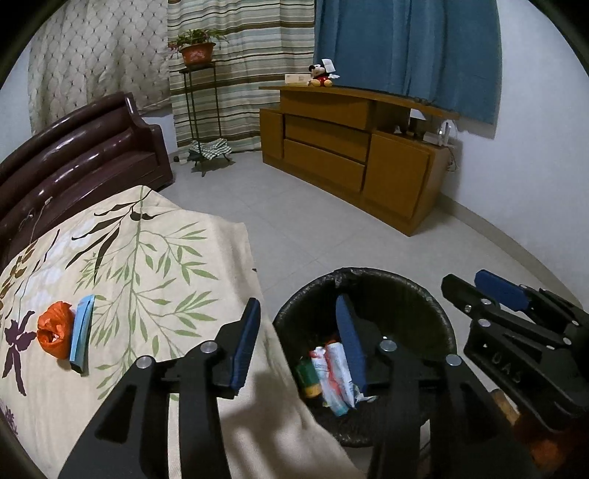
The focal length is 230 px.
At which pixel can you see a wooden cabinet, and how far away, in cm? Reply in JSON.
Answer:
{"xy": [350, 155], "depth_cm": 115.9}

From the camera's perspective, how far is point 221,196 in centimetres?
145.4

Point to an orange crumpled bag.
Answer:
(53, 334)

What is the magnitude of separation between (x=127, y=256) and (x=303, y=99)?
1.313 m

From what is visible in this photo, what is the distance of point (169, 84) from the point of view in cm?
148.8

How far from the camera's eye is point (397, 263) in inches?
39.24

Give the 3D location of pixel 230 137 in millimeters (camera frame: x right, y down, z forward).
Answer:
(-628, -1025, 1867)

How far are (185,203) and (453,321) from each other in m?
1.682

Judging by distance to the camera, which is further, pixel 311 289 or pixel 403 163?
pixel 403 163

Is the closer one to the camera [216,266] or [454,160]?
[216,266]

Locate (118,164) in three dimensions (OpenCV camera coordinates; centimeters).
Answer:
(-139.2, -64.3, 125.4)

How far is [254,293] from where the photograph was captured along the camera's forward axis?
8.19 inches

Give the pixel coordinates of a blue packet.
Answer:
[82,337]

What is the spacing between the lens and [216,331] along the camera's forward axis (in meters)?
0.141

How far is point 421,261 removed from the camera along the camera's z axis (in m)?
1.004

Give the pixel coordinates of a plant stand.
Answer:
[191,103]

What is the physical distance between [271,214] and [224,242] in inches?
42.41

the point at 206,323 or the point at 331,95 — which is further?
the point at 331,95

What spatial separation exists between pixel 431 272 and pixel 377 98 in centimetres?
85.4

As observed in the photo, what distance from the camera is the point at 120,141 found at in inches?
52.97

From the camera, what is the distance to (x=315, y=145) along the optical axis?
1311 millimetres

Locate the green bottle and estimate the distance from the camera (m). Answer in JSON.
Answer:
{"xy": [307, 378], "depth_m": 0.269}

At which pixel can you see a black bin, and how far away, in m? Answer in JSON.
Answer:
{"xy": [434, 317], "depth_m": 0.261}
